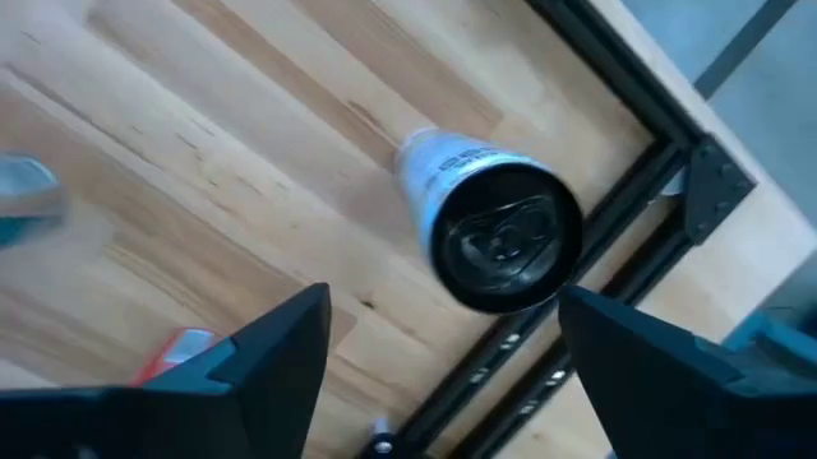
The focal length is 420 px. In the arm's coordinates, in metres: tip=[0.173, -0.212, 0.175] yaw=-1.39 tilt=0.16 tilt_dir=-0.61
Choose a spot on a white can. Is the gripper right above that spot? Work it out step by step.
White can: pixel (492, 230)
Going straight down, the gripper lands at: (436, 262)
Offset right in the picture ≈ 0.019 m
Offset up in the picture ≈ 0.011 m
Picture right, in the arm's axes = (cos(yaw), sin(yaw)) = (cos(-1.39), sin(-1.39)) = (0.180, -0.984)
Picture up, in the arm's axes = (-sin(yaw), cos(yaw)) = (0.984, 0.180)
Move = offset right * picture right + offset up * picture up = 0.019 * (0.180, -0.984) + 0.011 * (0.984, 0.180) = (0.014, -0.017) m
Target = tip + move = (0.173, -0.212) + (0.014, -0.017) = (0.187, -0.229) m
Distance to move = sqrt(0.014^2 + (-0.017)^2) = 0.022 m
Lined up (within 0.02 m)? 0.022 >= 0.02, so no
